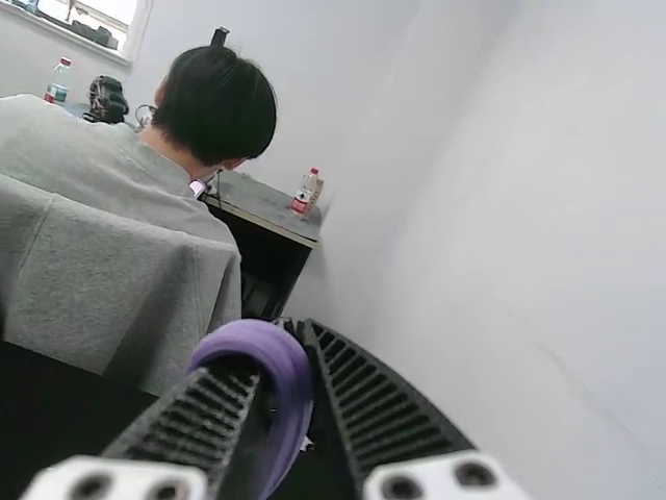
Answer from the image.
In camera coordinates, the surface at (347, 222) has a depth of 2.11 meters.
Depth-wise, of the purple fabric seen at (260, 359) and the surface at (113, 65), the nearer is the purple fabric seen at (260, 359).
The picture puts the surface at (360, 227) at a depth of 2.09 meters.
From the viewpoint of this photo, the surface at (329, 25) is 2.25 meters away.
